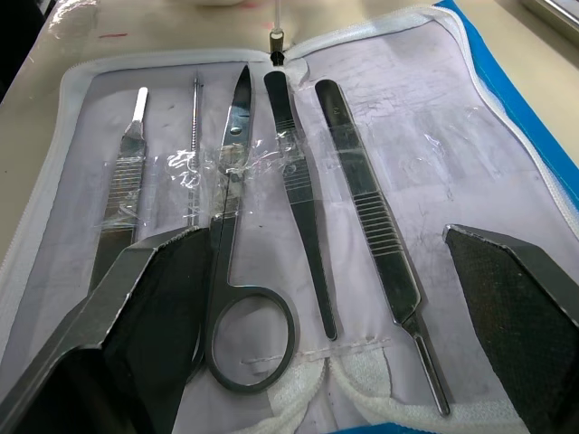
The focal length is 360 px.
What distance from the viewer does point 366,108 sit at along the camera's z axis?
0.137 metres

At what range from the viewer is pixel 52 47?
0.669ft

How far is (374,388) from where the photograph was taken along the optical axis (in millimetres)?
82

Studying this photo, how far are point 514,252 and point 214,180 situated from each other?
0.090m

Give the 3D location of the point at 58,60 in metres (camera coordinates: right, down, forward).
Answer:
(-0.129, -0.084, 0.193)

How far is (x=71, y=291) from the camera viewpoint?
0.103 m

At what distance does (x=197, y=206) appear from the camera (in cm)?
11.6

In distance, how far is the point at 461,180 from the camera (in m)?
0.113

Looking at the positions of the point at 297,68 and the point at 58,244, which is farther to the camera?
the point at 297,68

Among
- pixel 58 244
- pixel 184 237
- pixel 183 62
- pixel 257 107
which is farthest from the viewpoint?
pixel 183 62

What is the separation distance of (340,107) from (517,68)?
3.26 inches

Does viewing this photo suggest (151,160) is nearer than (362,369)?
No

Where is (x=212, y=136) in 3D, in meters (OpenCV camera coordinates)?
(-0.030, -0.029, 0.136)

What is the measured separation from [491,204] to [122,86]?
0.158m

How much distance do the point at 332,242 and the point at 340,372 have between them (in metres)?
0.036

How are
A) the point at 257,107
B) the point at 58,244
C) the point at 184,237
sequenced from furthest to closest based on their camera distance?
the point at 257,107 > the point at 58,244 > the point at 184,237

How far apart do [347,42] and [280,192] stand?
94 mm

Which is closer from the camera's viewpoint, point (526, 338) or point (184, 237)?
point (526, 338)

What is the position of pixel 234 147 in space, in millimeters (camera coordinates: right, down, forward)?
(-21, -24, 130)

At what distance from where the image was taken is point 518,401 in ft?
0.229

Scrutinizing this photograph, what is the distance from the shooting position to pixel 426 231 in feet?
0.342

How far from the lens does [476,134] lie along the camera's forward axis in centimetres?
12.4

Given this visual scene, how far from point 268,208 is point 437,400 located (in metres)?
0.068
